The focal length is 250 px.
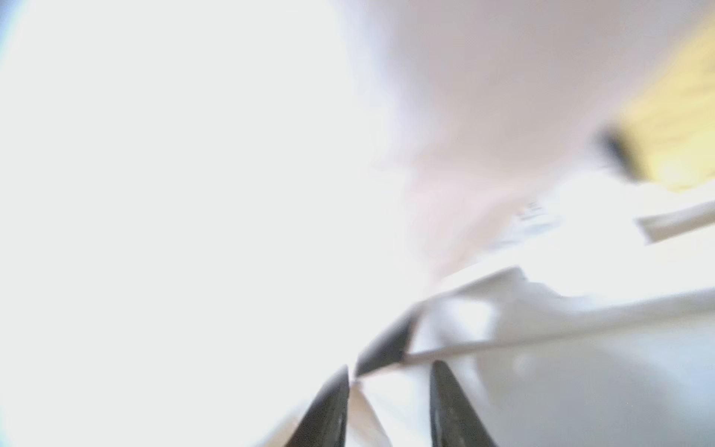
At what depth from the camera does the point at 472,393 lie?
113 mm

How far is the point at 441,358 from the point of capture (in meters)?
0.125

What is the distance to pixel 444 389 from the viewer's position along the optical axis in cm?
7.8

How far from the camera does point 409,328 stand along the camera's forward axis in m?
0.141

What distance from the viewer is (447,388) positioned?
7.8 centimetres
